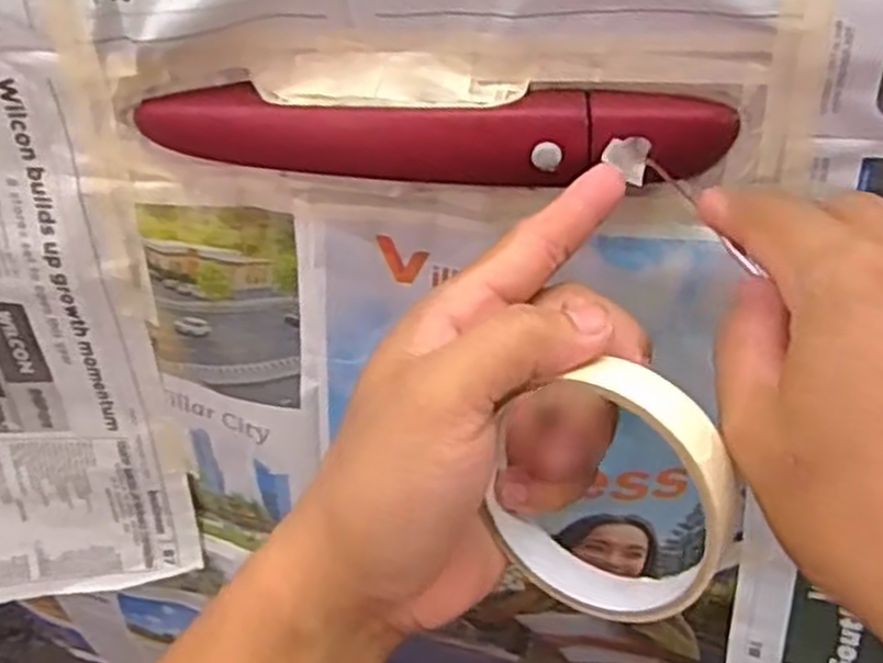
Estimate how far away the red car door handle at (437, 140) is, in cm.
33.7
